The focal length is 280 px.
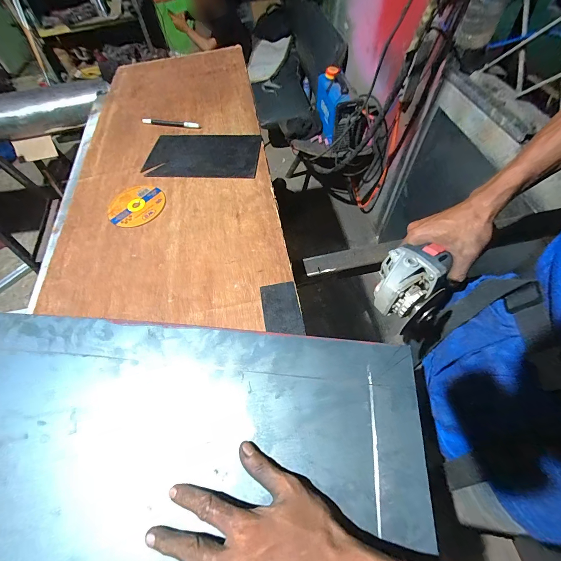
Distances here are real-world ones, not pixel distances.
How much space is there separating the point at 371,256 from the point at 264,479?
372mm

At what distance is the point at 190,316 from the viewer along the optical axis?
0.386 meters

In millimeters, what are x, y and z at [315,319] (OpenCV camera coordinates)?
(176, 198, 1422)

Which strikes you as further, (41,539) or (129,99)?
(129,99)

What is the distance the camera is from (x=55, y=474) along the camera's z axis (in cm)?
29.0

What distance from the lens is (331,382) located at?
0.327m

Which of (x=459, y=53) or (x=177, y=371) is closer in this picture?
(x=177, y=371)

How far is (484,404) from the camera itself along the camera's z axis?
0.343m

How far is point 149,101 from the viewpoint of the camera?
2.355 feet

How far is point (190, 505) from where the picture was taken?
254 mm

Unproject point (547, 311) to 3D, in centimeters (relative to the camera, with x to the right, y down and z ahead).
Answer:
(27.2, 3.2, 29.4)

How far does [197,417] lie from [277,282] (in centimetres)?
19.9

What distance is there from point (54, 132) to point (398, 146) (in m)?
1.908

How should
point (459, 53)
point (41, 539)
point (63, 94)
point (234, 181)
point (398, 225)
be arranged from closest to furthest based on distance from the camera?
point (41, 539)
point (234, 181)
point (459, 53)
point (398, 225)
point (63, 94)

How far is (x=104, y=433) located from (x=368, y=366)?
31.3 centimetres

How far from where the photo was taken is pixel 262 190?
51.5 centimetres

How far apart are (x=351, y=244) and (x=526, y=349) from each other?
1.521 meters

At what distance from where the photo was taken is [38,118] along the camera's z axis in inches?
60.75

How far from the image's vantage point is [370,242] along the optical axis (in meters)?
1.689

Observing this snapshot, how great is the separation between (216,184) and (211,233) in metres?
0.123

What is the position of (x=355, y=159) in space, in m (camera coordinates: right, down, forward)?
(0.357, -0.578, 1.351)

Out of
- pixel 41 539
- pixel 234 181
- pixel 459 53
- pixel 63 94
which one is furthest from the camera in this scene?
pixel 63 94

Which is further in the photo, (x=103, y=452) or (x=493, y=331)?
(x=493, y=331)
